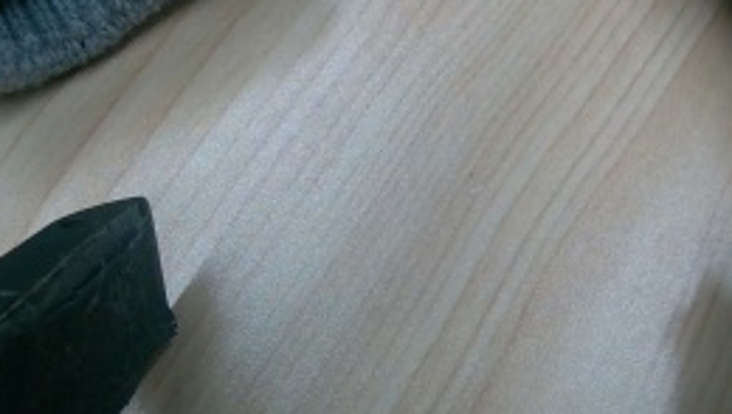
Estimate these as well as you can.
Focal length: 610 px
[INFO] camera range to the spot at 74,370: 6.7 centimetres
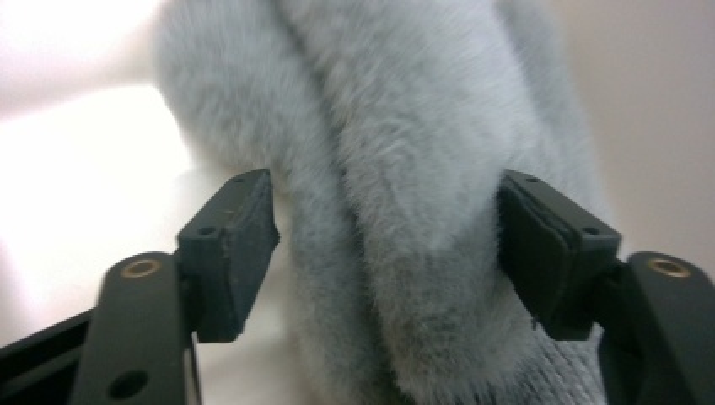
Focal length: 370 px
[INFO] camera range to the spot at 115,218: 12.2 centimetres
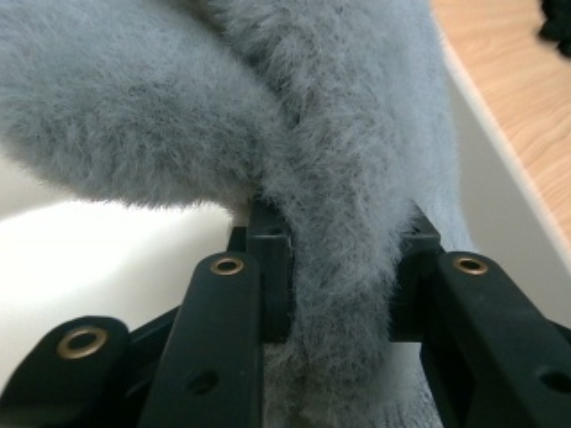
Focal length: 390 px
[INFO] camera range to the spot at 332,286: 8.4 centimetres
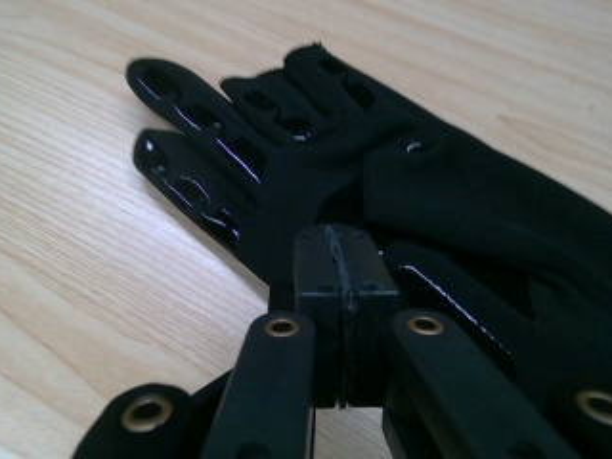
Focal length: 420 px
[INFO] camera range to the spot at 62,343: 12.1 centimetres
